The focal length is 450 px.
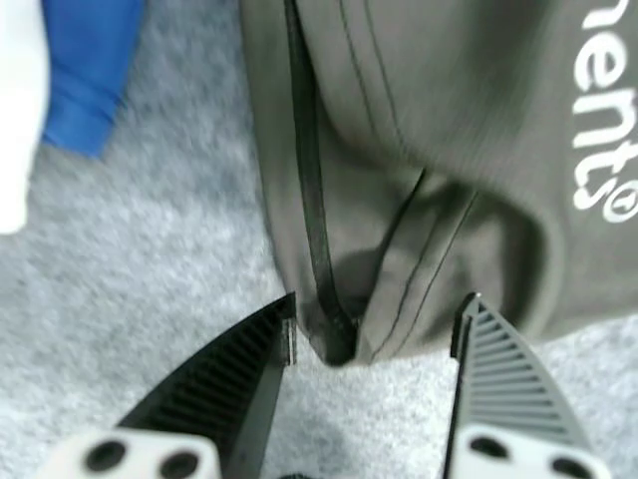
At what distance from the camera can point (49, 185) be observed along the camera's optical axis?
13.2 centimetres

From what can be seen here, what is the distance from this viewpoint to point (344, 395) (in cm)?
16.2

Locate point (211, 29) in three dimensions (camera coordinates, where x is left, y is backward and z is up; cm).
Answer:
(2.5, -11.5, 5.2)

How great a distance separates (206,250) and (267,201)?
0.085 ft

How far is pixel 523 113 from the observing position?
10.5 cm

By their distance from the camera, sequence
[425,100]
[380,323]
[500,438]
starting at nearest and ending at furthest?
[500,438]
[425,100]
[380,323]

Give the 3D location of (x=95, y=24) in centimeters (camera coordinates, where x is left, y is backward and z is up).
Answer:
(5.1, -10.7, 4.9)

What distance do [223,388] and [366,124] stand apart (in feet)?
0.227

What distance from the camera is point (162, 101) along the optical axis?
122 mm

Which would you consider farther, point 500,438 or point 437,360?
point 437,360

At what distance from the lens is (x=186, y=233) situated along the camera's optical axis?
13.7 cm

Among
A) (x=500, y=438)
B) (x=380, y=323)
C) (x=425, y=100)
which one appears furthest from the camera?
(x=380, y=323)

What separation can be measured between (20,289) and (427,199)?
13.1 cm

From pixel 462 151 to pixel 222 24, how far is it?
67mm

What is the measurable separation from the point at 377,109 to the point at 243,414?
74 millimetres

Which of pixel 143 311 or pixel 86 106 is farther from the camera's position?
pixel 143 311

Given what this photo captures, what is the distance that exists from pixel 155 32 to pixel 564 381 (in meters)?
0.170

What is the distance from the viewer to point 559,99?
0.349 ft

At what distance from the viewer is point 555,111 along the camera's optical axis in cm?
10.7

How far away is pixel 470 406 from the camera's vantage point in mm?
84

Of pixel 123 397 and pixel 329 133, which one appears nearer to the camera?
pixel 329 133

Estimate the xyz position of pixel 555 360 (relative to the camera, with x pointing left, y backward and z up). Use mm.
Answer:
(-84, -156, -43)

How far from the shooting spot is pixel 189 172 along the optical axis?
0.130m
